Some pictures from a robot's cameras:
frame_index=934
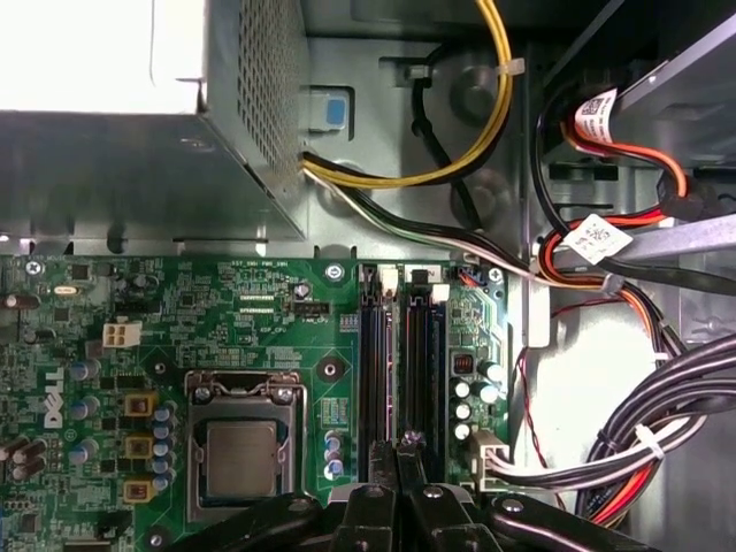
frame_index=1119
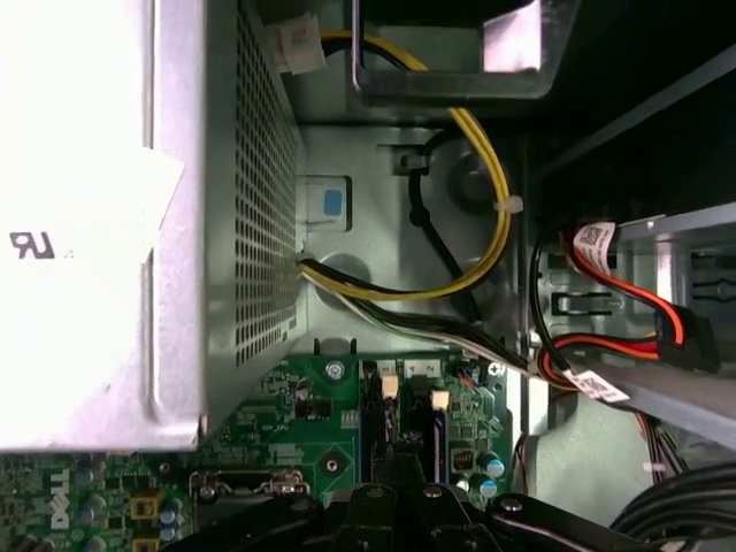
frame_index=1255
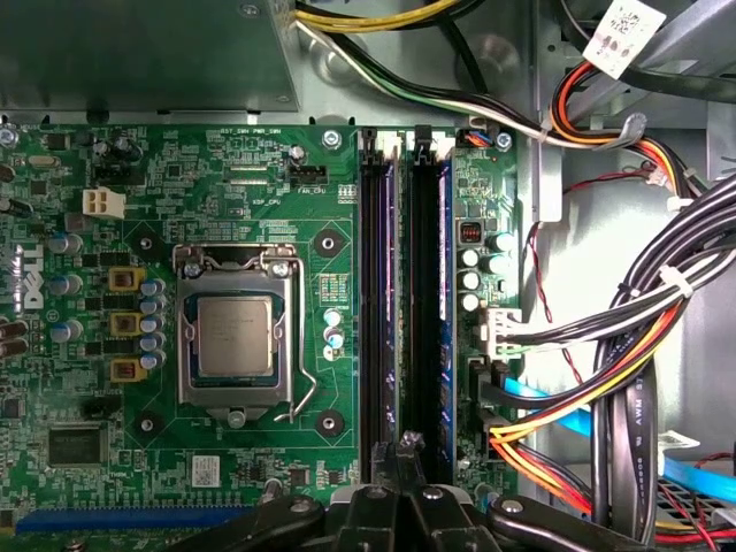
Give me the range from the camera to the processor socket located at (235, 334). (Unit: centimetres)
18.4
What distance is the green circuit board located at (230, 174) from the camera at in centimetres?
18.9
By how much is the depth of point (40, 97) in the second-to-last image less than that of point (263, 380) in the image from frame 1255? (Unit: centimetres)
12.2
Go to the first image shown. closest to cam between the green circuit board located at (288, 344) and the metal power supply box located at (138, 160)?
metal power supply box
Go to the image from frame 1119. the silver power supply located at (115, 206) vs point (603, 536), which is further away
point (603, 536)
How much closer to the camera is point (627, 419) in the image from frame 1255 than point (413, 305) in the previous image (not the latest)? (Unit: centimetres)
7.4
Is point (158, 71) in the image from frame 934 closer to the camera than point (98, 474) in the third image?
Yep.
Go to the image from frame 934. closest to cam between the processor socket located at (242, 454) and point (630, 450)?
point (630, 450)
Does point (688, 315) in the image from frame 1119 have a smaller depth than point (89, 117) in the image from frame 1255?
Yep.
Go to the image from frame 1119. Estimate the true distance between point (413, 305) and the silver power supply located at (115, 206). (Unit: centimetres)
16.5
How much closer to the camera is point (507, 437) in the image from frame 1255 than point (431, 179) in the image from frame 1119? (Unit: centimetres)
5.9
